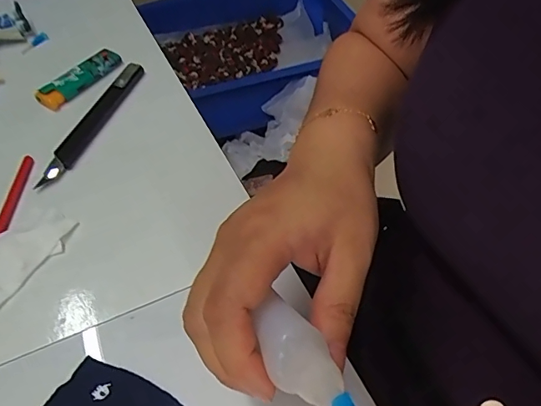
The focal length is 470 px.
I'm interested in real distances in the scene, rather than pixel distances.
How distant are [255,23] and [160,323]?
103.7cm

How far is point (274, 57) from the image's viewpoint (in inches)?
43.26

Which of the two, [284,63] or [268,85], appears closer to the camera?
[268,85]

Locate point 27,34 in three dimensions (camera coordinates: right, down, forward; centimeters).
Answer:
(-22.8, -15.8, 43.8)

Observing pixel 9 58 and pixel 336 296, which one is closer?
pixel 336 296

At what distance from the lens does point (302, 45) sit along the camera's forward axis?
1.156 metres

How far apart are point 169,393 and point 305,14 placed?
1.113 metres

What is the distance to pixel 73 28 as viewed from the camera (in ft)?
1.753

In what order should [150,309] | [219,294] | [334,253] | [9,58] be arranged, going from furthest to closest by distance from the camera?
1. [9,58]
2. [150,309]
3. [334,253]
4. [219,294]

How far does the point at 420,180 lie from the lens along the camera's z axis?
0.855 feet

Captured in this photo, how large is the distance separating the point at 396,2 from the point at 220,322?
17.7cm

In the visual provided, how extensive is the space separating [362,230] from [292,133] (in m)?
0.719

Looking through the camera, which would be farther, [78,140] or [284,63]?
[284,63]

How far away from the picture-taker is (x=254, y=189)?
97.7 cm

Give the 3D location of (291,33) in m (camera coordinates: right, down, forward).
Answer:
(0.053, -0.423, 1.168)

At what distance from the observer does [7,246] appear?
0.290m

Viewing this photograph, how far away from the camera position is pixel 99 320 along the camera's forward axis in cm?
27.6

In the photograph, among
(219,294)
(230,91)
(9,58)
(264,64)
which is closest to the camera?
(219,294)

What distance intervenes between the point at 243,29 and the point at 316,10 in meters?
0.184

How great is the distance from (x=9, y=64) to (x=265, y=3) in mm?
858

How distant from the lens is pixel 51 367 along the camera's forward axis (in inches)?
10.05

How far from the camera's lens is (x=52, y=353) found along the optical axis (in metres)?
0.260

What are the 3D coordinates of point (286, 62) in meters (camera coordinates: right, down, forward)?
(0.040, -0.342, 1.135)
